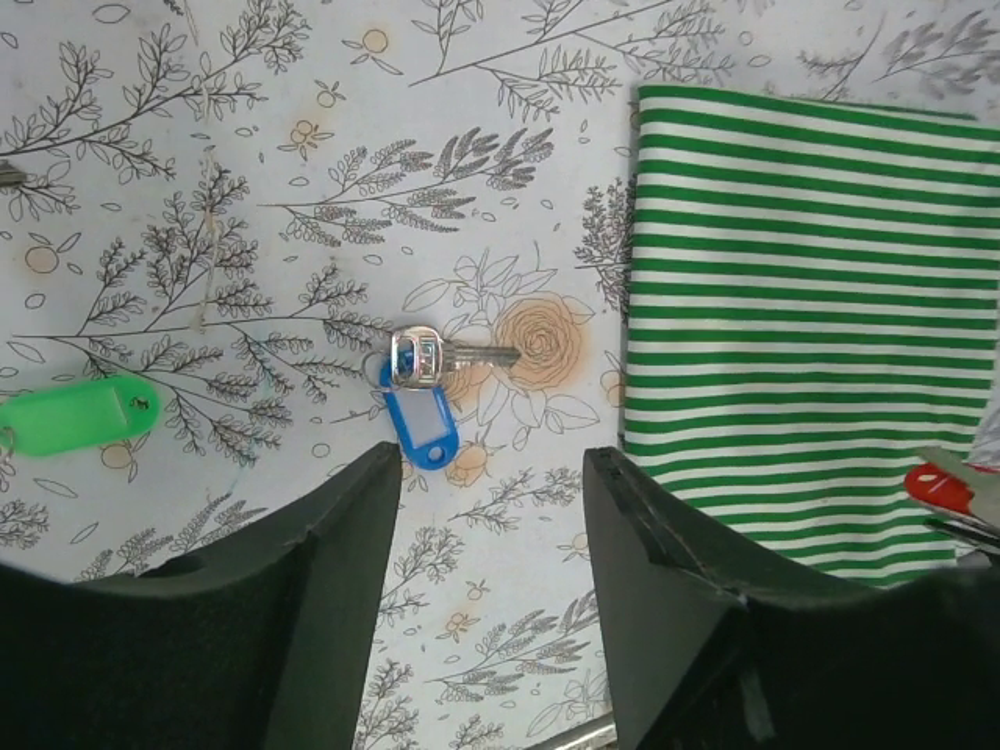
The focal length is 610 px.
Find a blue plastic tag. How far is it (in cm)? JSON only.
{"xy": [422, 413], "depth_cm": 23.8}
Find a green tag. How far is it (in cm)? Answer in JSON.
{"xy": [99, 413], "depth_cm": 20.3}
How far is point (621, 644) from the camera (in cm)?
10.7
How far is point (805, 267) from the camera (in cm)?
27.2
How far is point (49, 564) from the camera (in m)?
0.210
